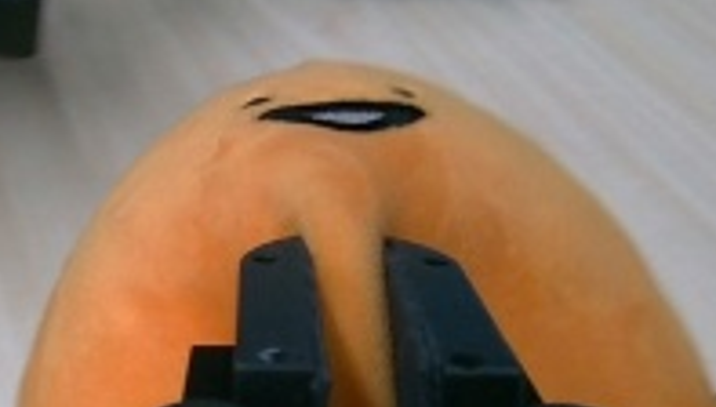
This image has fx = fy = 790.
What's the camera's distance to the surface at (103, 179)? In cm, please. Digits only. 26.2
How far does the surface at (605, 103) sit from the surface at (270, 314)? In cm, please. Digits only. 21.3
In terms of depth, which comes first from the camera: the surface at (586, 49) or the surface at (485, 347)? surface at (485, 347)
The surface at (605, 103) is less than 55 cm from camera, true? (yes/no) Yes.
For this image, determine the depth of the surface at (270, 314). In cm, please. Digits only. 8.6
